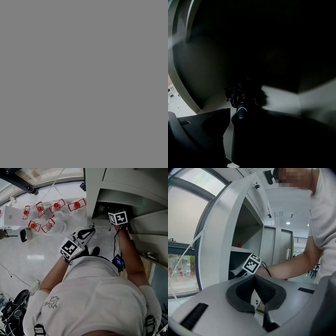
Q1. Measure the straight-line distance from the spot at pixel 282,104 to the spot at pixel 217,92.
Options: 9 in | 17 in
A1. 9 in

Q2. Say the depth of the spot at pixel 222,89.
Options: 7 in | 5 in
A2. 7 in

Q3. what is distance between the spot at pixel 209,60 and the spot at pixel 280,111
Options: 10 in | 5 in
A3. 10 in

Q4. Is it the spot at pixel 209,60 or the spot at pixel 220,55 that's closer to the camera?
Options: the spot at pixel 209,60 | the spot at pixel 220,55
A4. the spot at pixel 209,60

